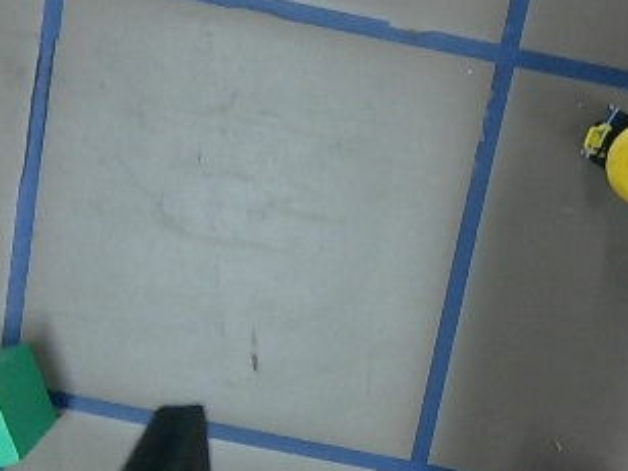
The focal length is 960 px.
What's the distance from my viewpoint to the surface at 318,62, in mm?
Approximately 498 mm
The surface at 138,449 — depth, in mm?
Approximately 133 mm
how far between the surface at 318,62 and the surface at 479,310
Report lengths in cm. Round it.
Approximately 16 cm
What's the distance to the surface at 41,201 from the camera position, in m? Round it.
Approximately 0.54 m
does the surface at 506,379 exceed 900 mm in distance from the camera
No
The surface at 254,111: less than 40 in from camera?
Yes
